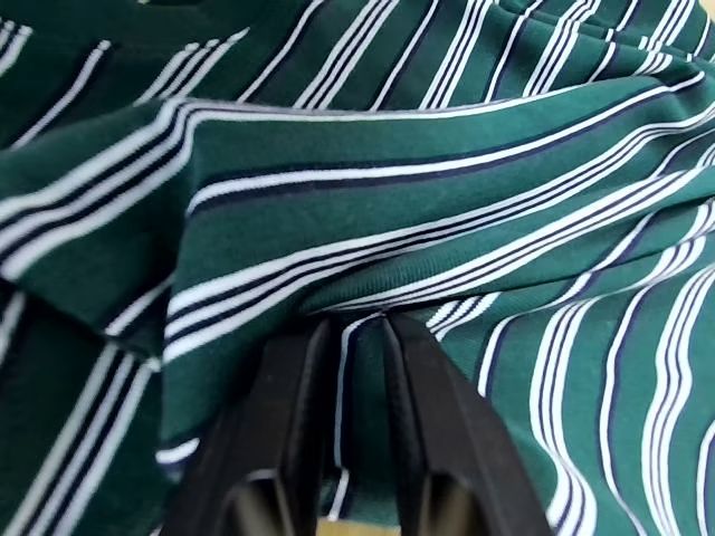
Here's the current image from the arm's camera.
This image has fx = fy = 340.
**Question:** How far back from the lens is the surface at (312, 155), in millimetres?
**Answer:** 83

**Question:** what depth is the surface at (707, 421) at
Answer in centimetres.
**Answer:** 10.7

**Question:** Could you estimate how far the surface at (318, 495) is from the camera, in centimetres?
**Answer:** 7.0

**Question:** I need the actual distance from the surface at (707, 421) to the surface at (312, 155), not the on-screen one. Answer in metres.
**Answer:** 0.148

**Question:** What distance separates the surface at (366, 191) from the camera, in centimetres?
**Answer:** 8.8

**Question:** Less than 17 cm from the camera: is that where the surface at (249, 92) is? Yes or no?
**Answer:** Yes.

